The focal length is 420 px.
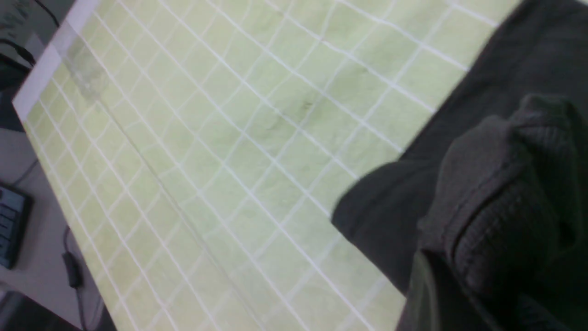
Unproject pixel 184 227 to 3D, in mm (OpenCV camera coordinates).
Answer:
(-123, 56, 433)

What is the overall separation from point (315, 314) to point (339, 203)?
95 millimetres

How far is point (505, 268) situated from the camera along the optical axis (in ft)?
0.302

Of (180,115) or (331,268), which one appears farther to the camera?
(180,115)

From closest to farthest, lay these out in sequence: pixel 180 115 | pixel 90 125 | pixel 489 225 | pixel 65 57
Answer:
pixel 489 225 → pixel 180 115 → pixel 90 125 → pixel 65 57

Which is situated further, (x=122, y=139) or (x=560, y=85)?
(x=122, y=139)

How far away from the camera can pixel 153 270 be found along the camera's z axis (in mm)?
443

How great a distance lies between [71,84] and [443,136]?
1.811 feet

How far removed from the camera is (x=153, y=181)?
0.476 metres

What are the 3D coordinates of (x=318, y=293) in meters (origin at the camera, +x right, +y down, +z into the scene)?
(0.013, 0.097, 0.337)

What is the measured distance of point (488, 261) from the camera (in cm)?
9.2

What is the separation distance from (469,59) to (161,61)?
1.197 ft

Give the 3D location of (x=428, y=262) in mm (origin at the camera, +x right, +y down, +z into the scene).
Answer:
(30, 22, 101)

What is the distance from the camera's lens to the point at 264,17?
437 mm

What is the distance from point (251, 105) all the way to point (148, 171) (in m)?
0.158

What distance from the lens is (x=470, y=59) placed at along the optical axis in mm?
317

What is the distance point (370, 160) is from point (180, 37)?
305mm

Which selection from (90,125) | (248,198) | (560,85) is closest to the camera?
(560,85)

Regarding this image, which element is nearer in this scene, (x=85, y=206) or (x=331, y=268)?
(x=331, y=268)

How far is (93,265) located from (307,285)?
0.970 ft

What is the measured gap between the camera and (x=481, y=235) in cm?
9.3

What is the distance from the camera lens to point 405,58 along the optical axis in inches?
13.59

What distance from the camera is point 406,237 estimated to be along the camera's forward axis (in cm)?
27.6
